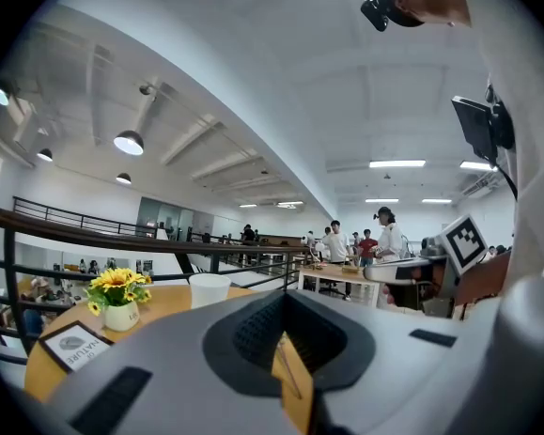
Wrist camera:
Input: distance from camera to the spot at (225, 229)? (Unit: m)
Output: Roughly 5.908 m
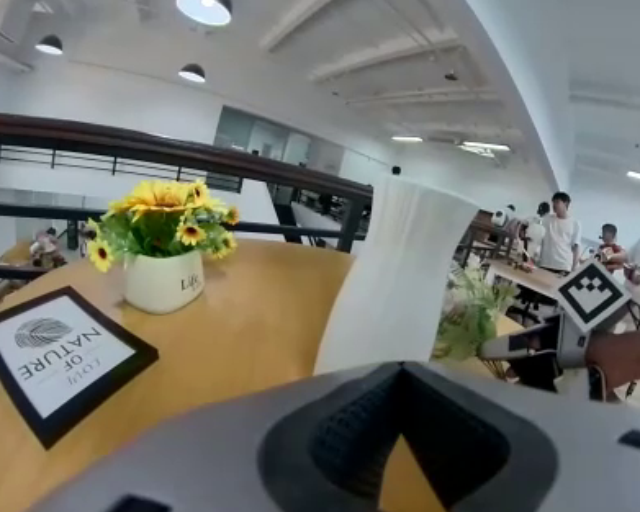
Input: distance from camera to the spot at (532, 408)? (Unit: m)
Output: Roughly 0.050 m
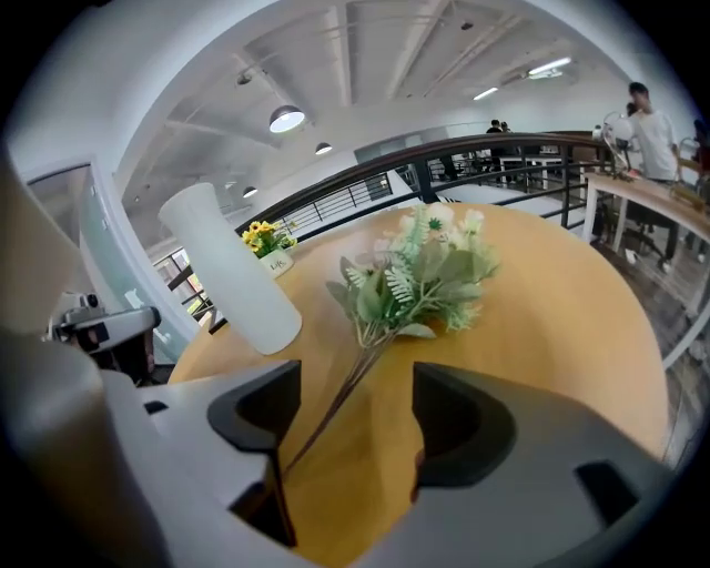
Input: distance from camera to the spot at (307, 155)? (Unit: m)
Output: Roughly 4.332 m
